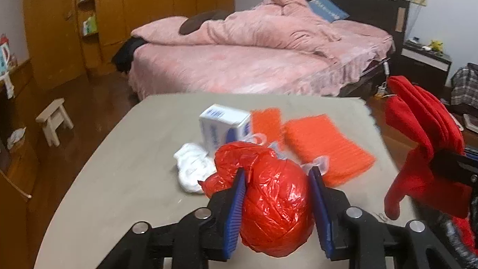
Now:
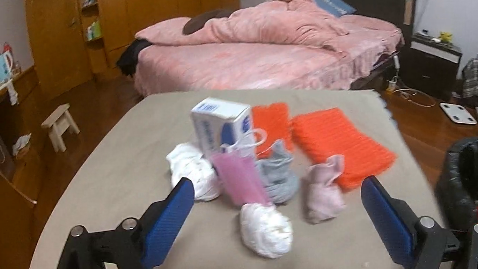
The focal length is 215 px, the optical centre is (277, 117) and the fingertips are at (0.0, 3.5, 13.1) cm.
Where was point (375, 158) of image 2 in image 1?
[357, 160]
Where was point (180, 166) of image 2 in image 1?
[187, 163]
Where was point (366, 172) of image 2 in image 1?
[347, 172]
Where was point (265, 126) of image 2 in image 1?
[260, 129]
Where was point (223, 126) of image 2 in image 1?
[228, 130]
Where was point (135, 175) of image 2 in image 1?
[143, 170]
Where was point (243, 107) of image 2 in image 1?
[245, 114]
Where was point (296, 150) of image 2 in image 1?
[288, 151]
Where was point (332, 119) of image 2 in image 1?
[320, 124]
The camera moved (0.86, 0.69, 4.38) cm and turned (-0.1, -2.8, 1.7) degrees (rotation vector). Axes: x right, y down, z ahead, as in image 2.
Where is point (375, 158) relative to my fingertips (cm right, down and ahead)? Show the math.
Match in image 1: (357, 160)
Lens distortion: too large to triangulate
Depth by eye ≈ 26.0 cm
Right of the camera ≈ 13.0 cm
Down from the camera ≈ 5.5 cm
From the fingertips = (right, down, depth) - fingertips = (13.0, 5.5, 26.0) - (0.0, 3.5, 13.1) = (13.0, 2.0, 12.9) cm
Between the fingers? no
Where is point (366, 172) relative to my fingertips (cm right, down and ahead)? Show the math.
Match in image 1: (347, 172)
Lens distortion: small
With the camera's turn undone = (347, 172) rotated by (0.1, 2.8, -1.7) degrees = (360, 170)
Parallax in x = 360 - 366 = -6 px, too small to triangulate
Depth by eye ≈ 24.1 cm
Right of the camera ≈ 10.8 cm
Down from the camera ≈ 6.8 cm
From the fingertips = (right, down, depth) - fingertips = (10.8, 6.8, 24.1) - (0.0, 3.5, 13.1) = (10.8, 3.3, 11.0) cm
Between the fingers? no
